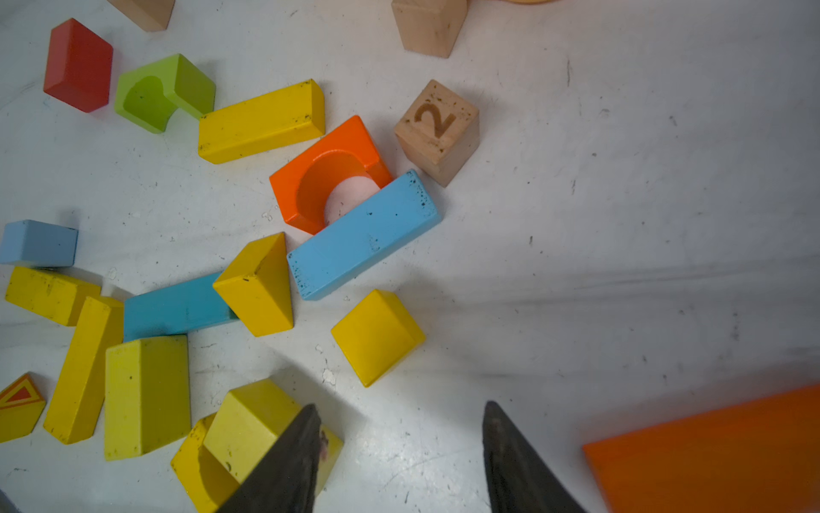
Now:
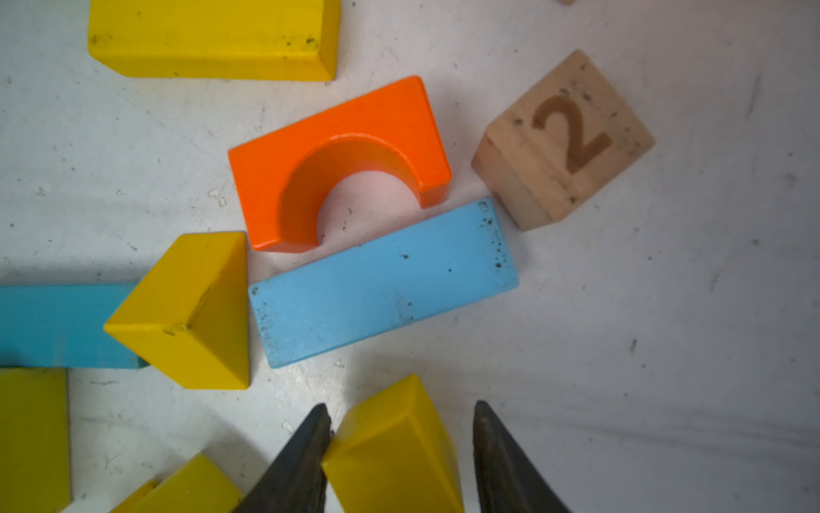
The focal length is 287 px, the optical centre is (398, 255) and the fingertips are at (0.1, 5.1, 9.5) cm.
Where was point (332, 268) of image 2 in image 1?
[331, 231]
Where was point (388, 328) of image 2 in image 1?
[368, 260]
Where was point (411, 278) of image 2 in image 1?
[375, 225]
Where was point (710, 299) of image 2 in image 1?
[574, 199]
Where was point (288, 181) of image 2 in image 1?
[300, 183]
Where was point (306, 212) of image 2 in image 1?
[315, 205]
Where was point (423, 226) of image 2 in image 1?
[378, 194]
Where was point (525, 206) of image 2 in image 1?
[430, 167]
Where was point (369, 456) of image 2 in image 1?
[361, 328]
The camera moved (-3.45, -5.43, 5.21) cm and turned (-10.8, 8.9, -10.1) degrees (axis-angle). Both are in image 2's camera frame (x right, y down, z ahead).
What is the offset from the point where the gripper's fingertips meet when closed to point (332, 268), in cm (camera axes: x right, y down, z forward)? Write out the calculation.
Same point in image 1: (331, 231)
Lens distortion: small
Corrected for the turn = (331, 231) rotated by (10.8, -8.9, 10.1) degrees = (289, 156)
Disparity in y = 156 - 268 = -112 px
Pixels from centre = 156 - 255 = -99 px
Depth = (focal length × move down - pixels from centre × move ahead) / disparity = (287 × (-5.43) - (-99) × 5.21) / (-112) = (-1558.41 - (-515.79)) / (-112) = -1042.62 / (-112) = 9.3 cm
Right of the camera = (x - centre x) × depth / focal length = (332 - 398) × 9.3 / 287 = -2.1 cm
Down from the camera = (y - centre y) × depth / focal length = (268 - 255) × 9.3 / 287 = 0.4 cm
From the fingertips = (right, down, depth) - fingertips = (-2.1, 0.4, 9.3) - (0.1, 5.1, 9.5) = (-2.2, -4.7, -0.2) cm
Between the fingers? no
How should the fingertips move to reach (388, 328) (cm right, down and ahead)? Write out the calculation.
Same point in image 1: (368, 260)
Lens distortion: small
Corrected for the turn = (368, 260) rotated by (10.8, -8.9, 10.1) degrees = (325, 195)
Disparity in y = 195 - 328 = -133 px
Pixels from centre = 195 - 255 = -60 px
Depth = (focal length × move down - pixels from centre × move ahead) / disparity = (287 × (-5.43) - (-60) × 5.21) / (-133) = (-1558.41 - (-312.6)) / (-133) = -1245.81 / (-133) = 9.4 cm
Right of the camera ≈ -0.3 cm
Down from the camera ≈ 2.2 cm
From the fingertips = (right, down, depth) - fingertips = (-0.3, 2.2, 9.4) - (0.1, 5.1, 9.5) = (-0.4, -2.9, -0.1) cm
Between the fingers? no
